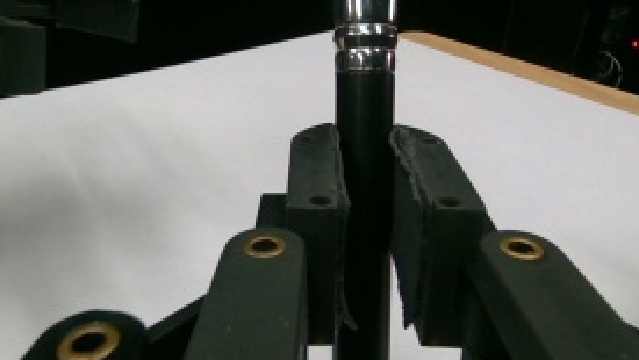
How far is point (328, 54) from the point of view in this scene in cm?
52.8

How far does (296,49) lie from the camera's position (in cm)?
53.5

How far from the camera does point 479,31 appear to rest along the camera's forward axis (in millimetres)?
1429

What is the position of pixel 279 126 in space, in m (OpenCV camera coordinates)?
(-0.030, -0.041, 0.383)

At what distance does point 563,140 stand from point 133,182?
29.7 cm

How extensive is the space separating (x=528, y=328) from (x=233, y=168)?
0.939ft

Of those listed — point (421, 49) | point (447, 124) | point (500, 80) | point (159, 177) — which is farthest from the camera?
point (421, 49)

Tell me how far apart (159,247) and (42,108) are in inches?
8.80

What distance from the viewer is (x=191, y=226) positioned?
0.913ft

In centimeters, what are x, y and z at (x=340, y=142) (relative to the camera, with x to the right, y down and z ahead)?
(0.4, -0.6, 8.7)

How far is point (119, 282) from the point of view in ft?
0.792

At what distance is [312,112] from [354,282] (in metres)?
0.323

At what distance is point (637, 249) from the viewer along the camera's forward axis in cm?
26.0

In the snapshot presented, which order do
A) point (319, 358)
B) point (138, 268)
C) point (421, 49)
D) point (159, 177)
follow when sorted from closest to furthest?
1. point (319, 358)
2. point (138, 268)
3. point (159, 177)
4. point (421, 49)

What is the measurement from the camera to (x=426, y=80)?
464mm

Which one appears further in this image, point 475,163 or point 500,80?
point 500,80

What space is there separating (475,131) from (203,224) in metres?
0.214

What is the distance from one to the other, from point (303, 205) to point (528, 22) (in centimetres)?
149.5

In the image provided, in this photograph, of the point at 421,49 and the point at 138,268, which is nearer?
the point at 138,268

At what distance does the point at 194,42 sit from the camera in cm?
118.5

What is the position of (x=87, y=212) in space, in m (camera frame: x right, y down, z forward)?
(-0.132, 0.018, 0.288)

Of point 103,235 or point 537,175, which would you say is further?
point 537,175

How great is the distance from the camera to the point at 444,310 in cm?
7.6
